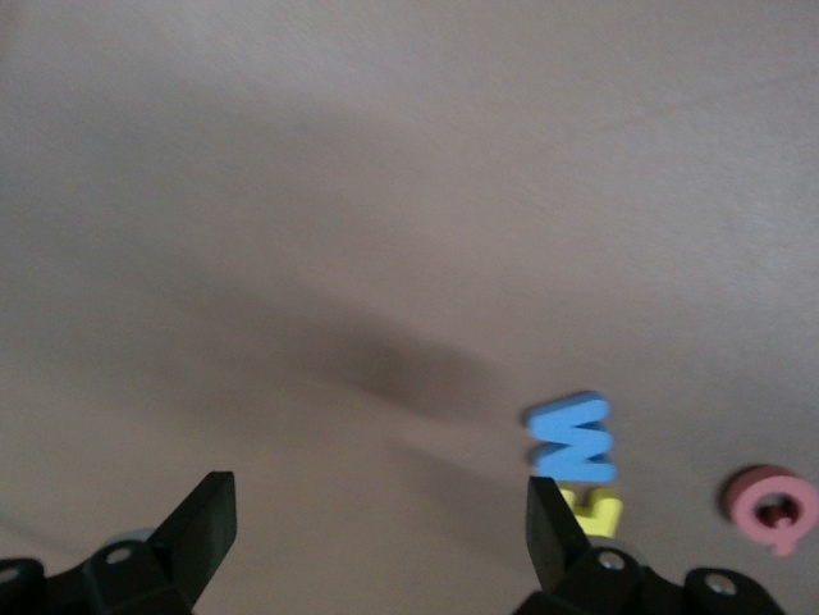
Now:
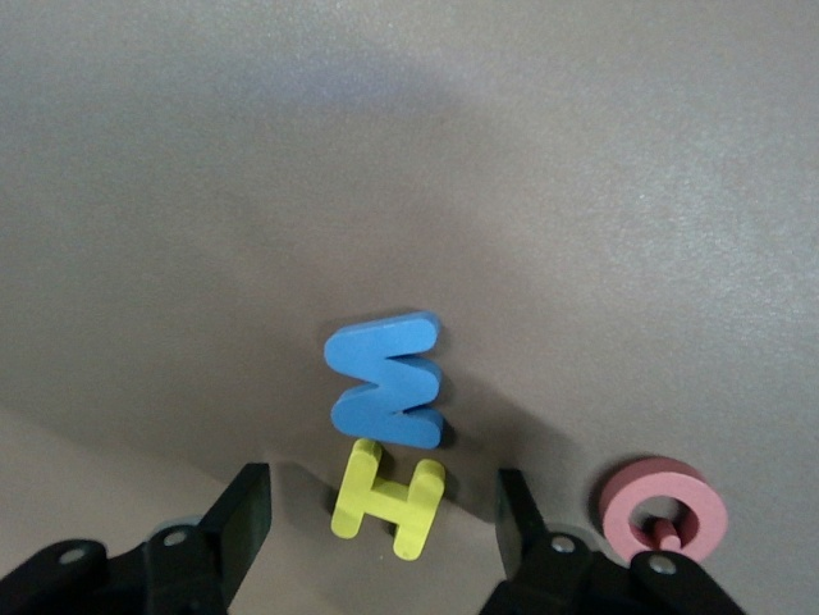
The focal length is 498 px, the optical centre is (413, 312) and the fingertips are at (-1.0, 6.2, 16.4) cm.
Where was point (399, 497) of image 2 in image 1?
[586, 515]
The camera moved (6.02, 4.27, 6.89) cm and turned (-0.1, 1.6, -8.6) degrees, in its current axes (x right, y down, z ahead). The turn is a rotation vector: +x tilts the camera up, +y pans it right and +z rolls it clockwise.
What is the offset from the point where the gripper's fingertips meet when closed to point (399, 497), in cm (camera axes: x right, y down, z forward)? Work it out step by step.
Match in image 1: (586, 515)
Lens distortion: small
Without the rotation = (586, 515) rotated by (0.1, -1.6, 8.6) degrees = (539, 535)
Disparity in x = 539 - 399 = 140 px
Pixels from centre = 539 - 413 = 126 px
Depth = (focal length * move right - pixels from centre * move ahead) / disparity = (498 * 6.02 - 126 * 6.89) / 140 = (2997.96 - 868.14) / 140 = 2129.82 / 140 = 15.2 cm
Right of the camera = (x - centre x) * depth / focal length = (399 - 413) * 15.2 / 498 = -0.4 cm
Down from the camera = (y - centre y) * depth / focal length = (497 - 312) * 15.2 / 498 = 5.6 cm
Offset = (right, down, depth) - fingertips = (-0.4, 5.6, 15.2) - (-1.0, 6.2, 16.4) = (0.6, -0.6, -1.2) cm
Between the fingers? yes
